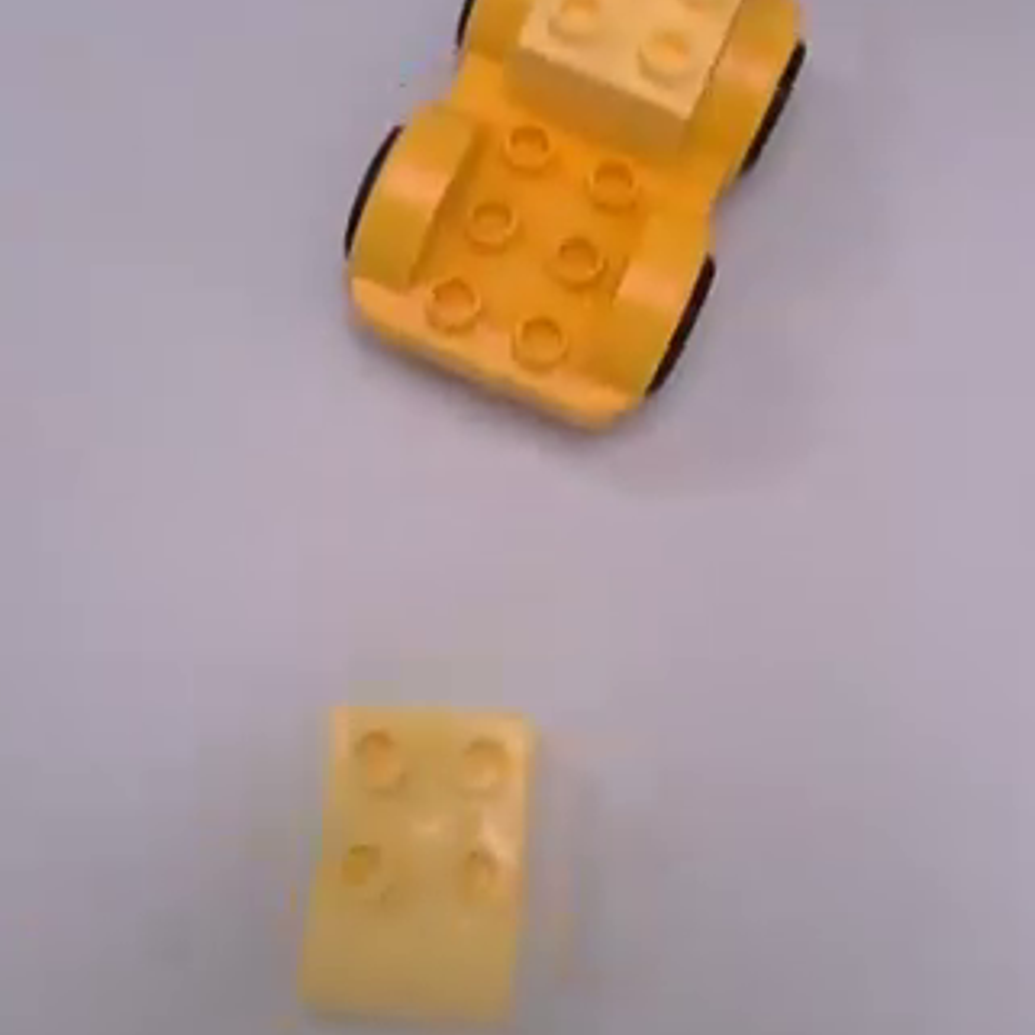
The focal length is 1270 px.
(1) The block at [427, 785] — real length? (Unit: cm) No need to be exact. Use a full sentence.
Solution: The estimate for the length of the block at [427, 785] is 5 cm.
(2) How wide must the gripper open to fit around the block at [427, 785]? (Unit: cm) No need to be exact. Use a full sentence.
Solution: The span of the block at [427, 785] from edge to edge is 3 cm.
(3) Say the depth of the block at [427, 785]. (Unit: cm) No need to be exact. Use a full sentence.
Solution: The range from the camera to the block at [427, 785] is 19 cm.
